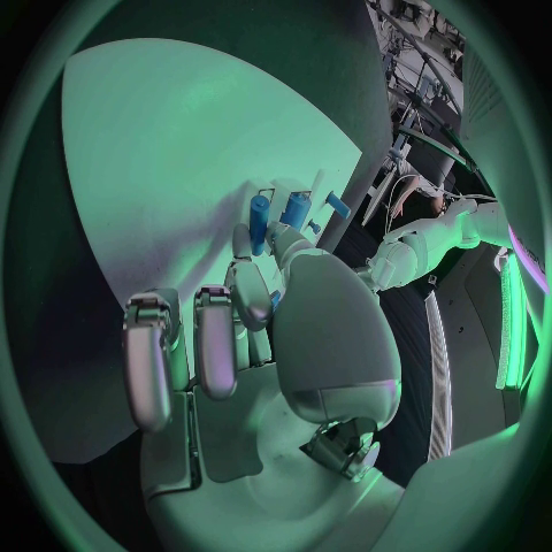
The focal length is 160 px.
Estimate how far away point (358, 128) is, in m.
0.184
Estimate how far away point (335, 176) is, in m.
0.220
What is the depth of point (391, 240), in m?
0.305
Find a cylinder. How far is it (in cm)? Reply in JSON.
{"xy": [298, 206], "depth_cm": 13.8}
